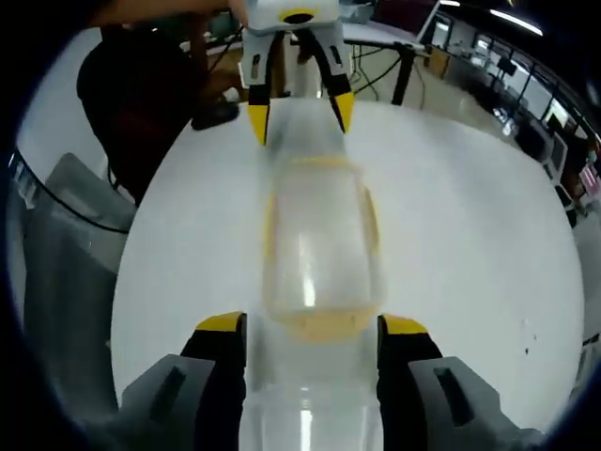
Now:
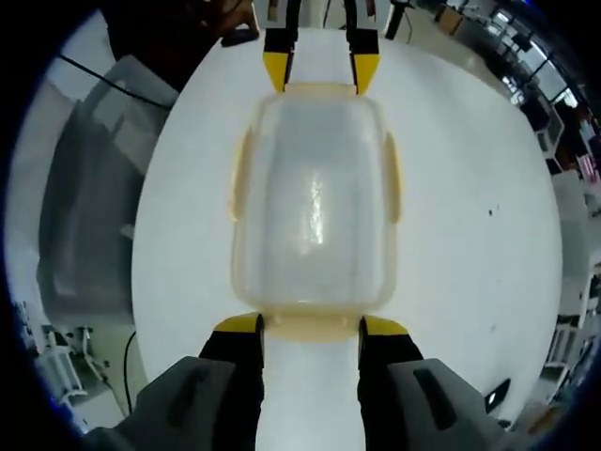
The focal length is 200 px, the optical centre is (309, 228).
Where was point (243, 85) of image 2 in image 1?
[206, 221]
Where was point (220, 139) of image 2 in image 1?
[180, 328]
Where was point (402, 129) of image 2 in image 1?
[445, 295]
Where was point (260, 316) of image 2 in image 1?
on the gripper
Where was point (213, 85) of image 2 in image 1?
[170, 209]
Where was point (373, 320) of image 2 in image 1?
on the gripper
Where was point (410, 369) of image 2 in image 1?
on the gripper
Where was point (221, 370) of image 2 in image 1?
on the gripper
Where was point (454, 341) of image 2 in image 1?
out of view
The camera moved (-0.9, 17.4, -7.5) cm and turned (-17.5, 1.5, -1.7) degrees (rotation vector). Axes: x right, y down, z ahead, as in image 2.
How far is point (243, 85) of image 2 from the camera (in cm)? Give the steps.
Match in image 1: (206, 221)
Lens distortion: too large to triangulate
Depth: about 26.6 cm
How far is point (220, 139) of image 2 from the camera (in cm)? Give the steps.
Match in image 1: (180, 328)
Lens distortion: too large to triangulate
Depth: about 24.5 cm
